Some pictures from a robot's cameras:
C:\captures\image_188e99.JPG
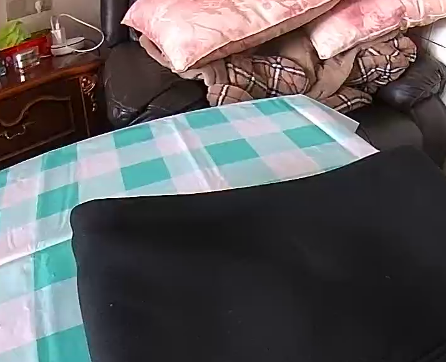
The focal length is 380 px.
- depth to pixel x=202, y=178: 45.6 cm
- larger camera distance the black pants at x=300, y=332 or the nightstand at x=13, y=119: the nightstand
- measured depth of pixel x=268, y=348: 20.2 cm
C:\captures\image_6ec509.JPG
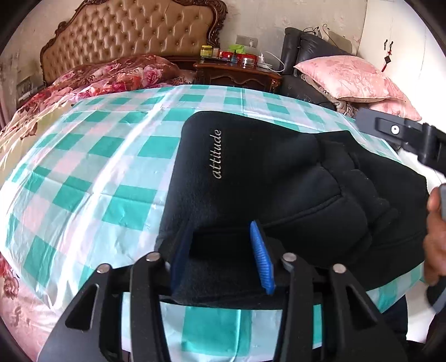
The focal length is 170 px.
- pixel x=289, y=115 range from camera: 38.6 cm
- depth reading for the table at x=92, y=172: 20.6 cm
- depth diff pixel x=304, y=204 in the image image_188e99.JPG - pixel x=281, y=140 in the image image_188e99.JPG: -22.9 cm
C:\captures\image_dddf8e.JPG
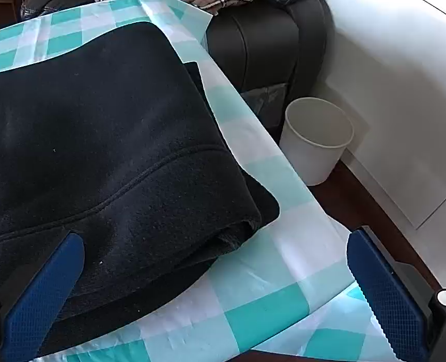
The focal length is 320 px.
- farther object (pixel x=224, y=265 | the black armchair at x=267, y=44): the black armchair at x=267, y=44
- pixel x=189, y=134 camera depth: 18.7 cm
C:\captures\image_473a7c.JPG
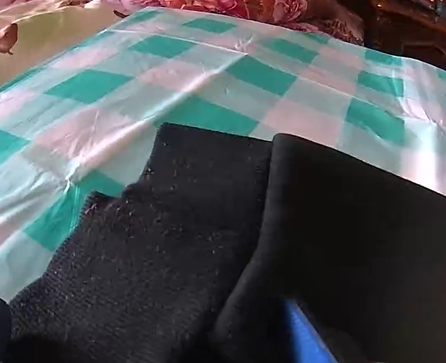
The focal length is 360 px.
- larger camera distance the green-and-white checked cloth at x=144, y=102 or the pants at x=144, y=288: the green-and-white checked cloth
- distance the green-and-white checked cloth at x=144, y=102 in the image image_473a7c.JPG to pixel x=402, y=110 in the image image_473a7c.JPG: 25.1 cm
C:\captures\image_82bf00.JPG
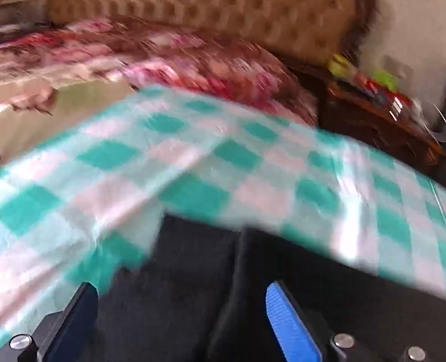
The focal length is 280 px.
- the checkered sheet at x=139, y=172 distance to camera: 27.9 cm
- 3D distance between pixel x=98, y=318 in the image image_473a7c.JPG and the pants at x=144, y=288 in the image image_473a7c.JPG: 1.8 cm
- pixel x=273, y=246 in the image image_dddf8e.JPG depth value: 23.8 cm
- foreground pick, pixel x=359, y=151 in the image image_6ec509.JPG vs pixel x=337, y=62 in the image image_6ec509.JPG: pixel x=359, y=151 in the image image_6ec509.JPG
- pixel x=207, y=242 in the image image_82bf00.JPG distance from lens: 17.9 cm
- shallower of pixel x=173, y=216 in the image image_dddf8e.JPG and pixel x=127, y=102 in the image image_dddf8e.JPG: pixel x=173, y=216 in the image image_dddf8e.JPG
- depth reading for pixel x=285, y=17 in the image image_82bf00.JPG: 118.3 cm
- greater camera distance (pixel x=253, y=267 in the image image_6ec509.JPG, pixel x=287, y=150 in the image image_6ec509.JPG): pixel x=287, y=150 in the image image_6ec509.JPG
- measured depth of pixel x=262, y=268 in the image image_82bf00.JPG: 16.5 cm
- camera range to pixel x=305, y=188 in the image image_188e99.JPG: 30.8 cm
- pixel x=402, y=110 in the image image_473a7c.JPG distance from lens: 32.5 cm
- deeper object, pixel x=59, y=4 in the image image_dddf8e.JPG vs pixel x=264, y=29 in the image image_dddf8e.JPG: pixel x=264, y=29 in the image image_dddf8e.JPG
